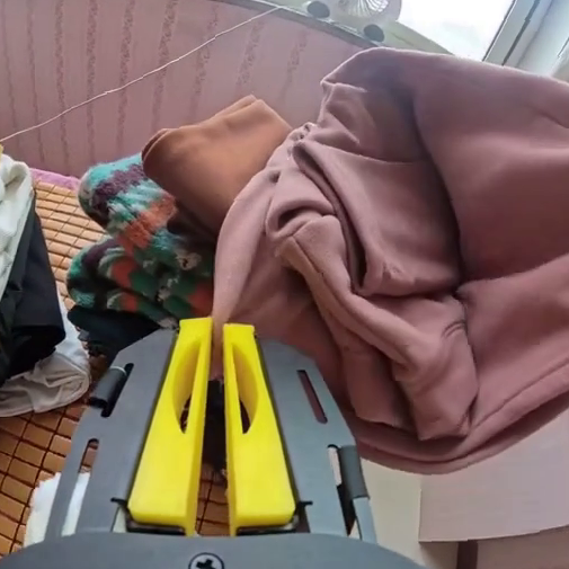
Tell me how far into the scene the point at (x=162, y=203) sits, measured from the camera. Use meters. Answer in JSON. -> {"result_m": 0.257}
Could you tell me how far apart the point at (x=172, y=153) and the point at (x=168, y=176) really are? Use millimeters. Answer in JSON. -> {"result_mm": 17}
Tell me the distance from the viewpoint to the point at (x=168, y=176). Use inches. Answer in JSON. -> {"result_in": 8.5}
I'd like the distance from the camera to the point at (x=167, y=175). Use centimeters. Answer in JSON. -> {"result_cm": 21.5}
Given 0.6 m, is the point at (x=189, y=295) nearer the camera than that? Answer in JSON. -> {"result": true}
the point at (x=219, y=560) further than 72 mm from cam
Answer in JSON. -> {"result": false}
